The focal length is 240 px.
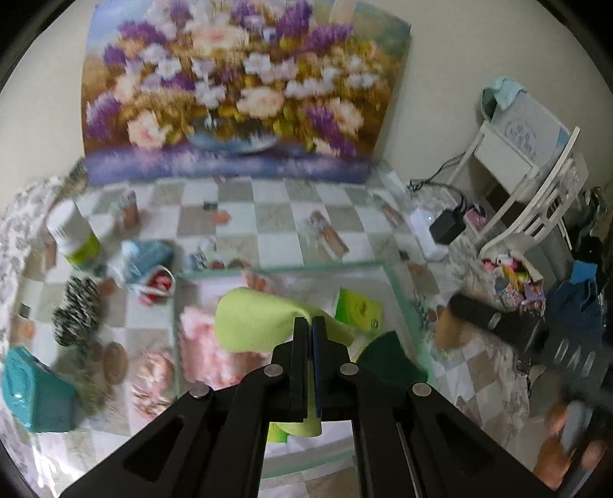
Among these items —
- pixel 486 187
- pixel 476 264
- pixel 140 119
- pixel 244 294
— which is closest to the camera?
pixel 244 294

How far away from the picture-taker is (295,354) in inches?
3.51

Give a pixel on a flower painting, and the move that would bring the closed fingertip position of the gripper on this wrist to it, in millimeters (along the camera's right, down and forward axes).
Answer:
(238, 92), offset (-109, -312, 166)

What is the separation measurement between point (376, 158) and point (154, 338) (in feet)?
1.96

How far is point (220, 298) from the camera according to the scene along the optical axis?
26.5cm

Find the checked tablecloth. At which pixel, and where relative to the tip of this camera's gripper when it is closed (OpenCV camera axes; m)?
(276, 218), offset (-0.045, -0.104, 0.232)

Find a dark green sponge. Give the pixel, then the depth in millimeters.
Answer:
(387,358), 248 millimeters

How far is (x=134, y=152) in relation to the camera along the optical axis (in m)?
0.30

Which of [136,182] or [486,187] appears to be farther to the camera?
[486,187]

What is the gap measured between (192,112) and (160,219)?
18.6 cm

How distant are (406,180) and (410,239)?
0.869 feet

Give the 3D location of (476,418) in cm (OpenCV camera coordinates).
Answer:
(28.4, 25.8, 24.5)

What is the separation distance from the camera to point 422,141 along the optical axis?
0.51m

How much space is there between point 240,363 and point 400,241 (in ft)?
1.13

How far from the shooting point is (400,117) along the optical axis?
1.481 feet

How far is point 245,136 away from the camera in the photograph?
35.6 centimetres

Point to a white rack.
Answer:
(529, 172)

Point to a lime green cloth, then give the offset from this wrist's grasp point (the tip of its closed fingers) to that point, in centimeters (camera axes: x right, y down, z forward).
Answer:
(257,322), offset (-3.1, 0.4, 1.7)

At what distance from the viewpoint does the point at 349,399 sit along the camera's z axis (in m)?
0.07

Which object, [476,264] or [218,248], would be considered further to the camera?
[476,264]

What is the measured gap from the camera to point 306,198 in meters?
0.41

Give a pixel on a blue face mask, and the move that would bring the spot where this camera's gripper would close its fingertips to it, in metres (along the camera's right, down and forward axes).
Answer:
[144, 259], offset (-0.187, -0.039, 0.096)

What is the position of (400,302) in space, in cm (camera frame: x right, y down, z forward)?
(13.5, 5.6, 31.2)
